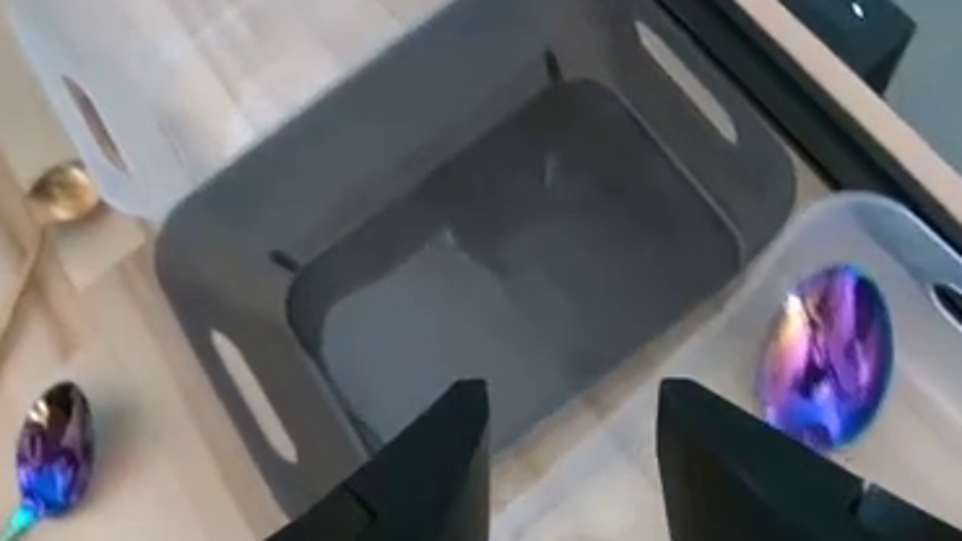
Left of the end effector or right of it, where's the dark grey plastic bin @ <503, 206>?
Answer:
left
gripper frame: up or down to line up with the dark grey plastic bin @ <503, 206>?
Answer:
down
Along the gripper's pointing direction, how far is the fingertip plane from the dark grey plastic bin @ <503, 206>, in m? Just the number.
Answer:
0.255
